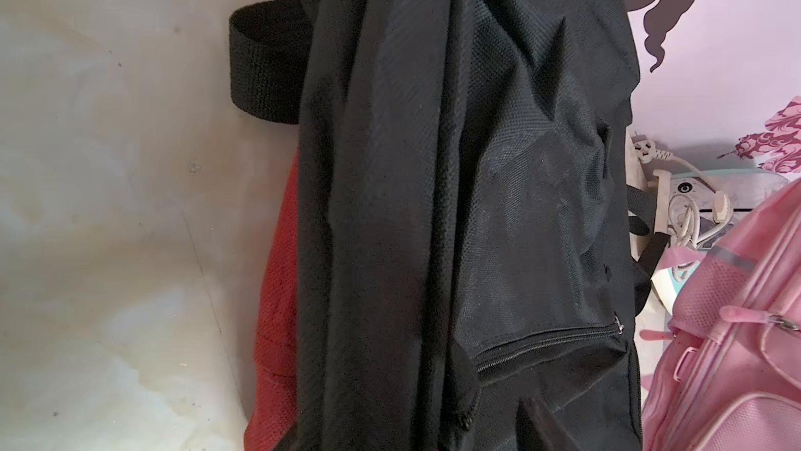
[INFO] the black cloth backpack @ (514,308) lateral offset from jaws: 4.2 cm right
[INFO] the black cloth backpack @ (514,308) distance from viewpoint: 15.1 cm
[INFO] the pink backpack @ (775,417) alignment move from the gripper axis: 25.6 cm right and 13.6 cm down
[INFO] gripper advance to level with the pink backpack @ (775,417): 9.8 cm
